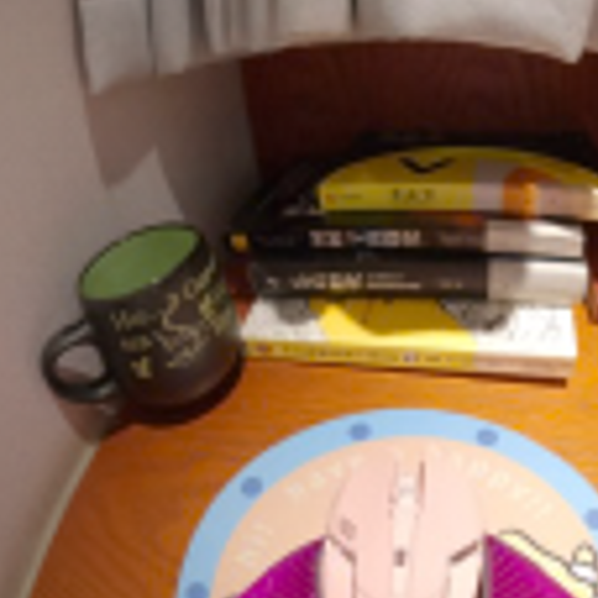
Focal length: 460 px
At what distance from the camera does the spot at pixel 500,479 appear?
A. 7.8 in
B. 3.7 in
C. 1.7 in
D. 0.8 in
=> A
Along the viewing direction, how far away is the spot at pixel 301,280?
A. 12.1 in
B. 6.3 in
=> A
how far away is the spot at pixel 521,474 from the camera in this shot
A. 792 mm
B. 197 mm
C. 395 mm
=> B
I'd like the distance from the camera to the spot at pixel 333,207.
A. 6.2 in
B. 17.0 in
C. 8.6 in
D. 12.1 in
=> D
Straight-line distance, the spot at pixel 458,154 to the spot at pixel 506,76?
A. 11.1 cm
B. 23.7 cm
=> A
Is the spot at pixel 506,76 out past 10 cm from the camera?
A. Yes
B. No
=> A
